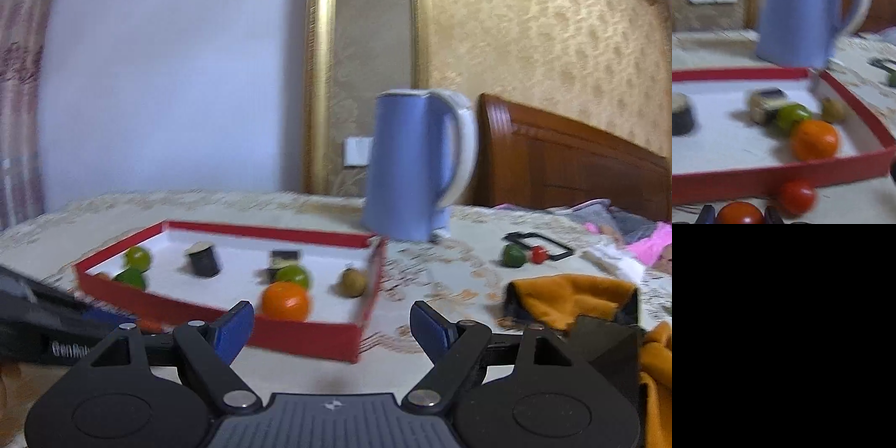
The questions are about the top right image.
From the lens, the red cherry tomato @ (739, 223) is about 12.5 centimetres away.
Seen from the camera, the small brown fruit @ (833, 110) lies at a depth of 31.3 centimetres.
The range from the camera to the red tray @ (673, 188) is 17.2 centimetres.
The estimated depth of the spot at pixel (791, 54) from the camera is 48.2 centimetres.
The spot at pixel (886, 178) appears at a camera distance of 25.0 centimetres.
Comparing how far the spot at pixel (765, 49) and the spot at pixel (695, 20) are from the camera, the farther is the spot at pixel (695, 20).
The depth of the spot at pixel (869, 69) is 56.0 centimetres.
